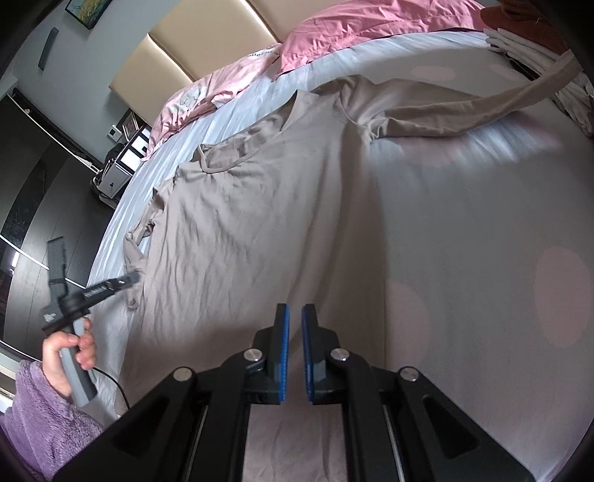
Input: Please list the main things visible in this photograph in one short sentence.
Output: The photograph shows a long-sleeved garment on a bed, pillows, a padded headboard, folded fabrics, black gripper jaws, and a hand holding a dark handheld device.
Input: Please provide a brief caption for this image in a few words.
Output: Garment spread out on a bed
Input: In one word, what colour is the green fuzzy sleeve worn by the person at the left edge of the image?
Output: Purple
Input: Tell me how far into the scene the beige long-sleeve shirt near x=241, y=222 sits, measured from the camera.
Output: About 0.249 m
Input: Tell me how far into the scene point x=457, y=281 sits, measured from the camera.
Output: About 0.118 m
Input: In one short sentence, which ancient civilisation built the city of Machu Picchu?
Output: Machu Picchu was built by the Inca civilisation.
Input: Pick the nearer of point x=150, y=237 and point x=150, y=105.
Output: Point x=150, y=237
